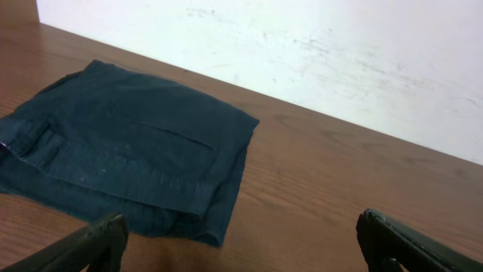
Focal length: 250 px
Tell me how far the end effector's fingertips are from the black garment at [126, 144]. Measure in inches. Number only.
Answer:
8.6
